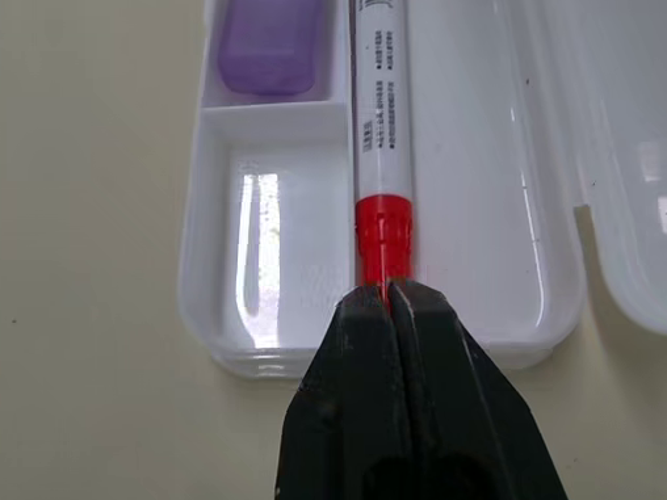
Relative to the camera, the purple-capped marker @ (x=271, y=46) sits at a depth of 13.3 cm.
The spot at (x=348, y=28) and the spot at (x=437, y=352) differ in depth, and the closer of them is the spot at (x=437, y=352).
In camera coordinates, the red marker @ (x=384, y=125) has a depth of 12.8 cm.
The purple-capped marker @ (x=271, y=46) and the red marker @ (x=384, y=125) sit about 3.6 cm from each other.
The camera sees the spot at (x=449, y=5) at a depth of 15.2 cm.
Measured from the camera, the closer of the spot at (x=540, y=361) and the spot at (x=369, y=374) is the spot at (x=369, y=374).
